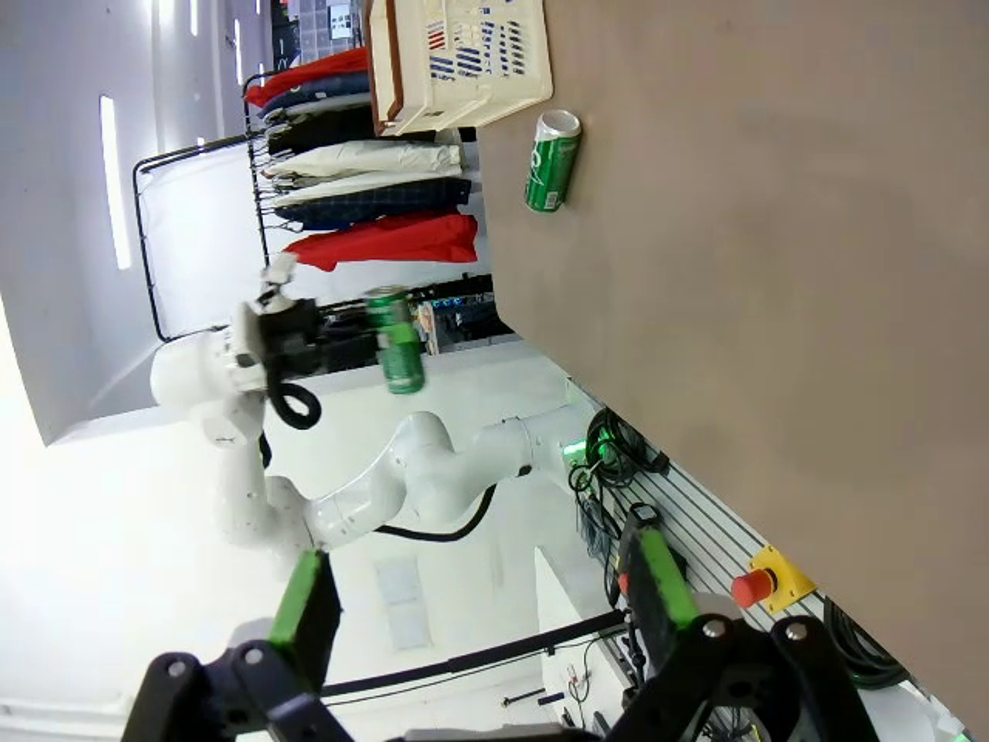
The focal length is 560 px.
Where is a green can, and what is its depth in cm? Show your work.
Pixel: (387, 305)
Opposite edges: (379, 345), (417, 335)
Apparent size = √((417 - 379)² + (345 - 335)²) = 39 px
Real size ≈ 4.7 cm
Distance from the camera = focal length × real size / apparent size = 560 × 4.7 / 39 = 67.5 cm
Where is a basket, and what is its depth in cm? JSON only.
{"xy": [455, 62], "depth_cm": 61.7}
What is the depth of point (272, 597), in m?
2.17
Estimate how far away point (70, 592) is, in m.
1.91
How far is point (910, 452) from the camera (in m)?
0.27
